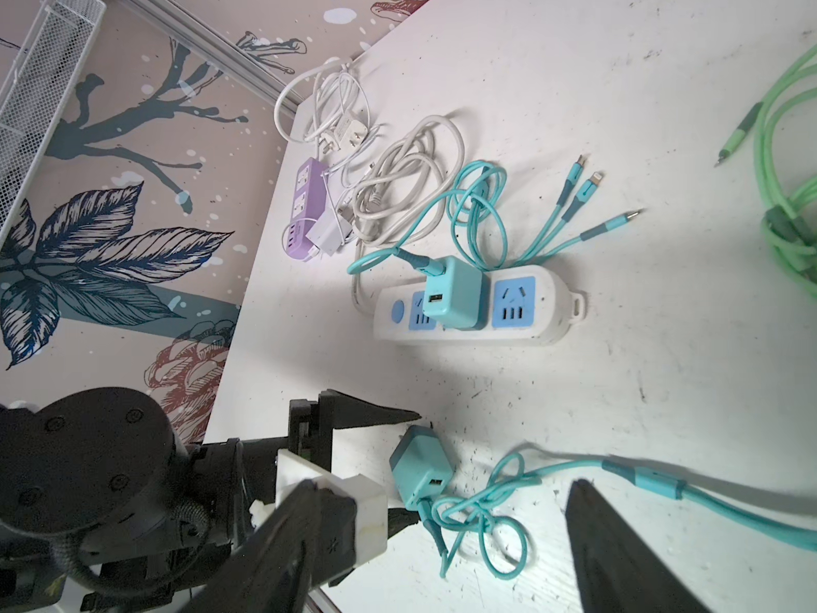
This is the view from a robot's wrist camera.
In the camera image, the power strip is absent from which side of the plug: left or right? left
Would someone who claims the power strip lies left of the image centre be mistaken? yes
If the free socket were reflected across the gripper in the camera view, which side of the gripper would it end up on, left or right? left
